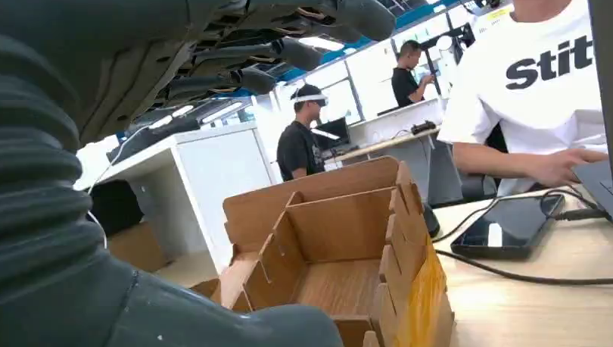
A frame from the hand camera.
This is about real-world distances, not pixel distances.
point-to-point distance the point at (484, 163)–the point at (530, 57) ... 23.1 cm
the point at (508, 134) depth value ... 69.4 cm
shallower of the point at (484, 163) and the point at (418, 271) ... The point at (418, 271)
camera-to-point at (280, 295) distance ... 21.9 cm
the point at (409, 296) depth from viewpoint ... 16.4 cm
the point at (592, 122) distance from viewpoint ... 60.8 cm
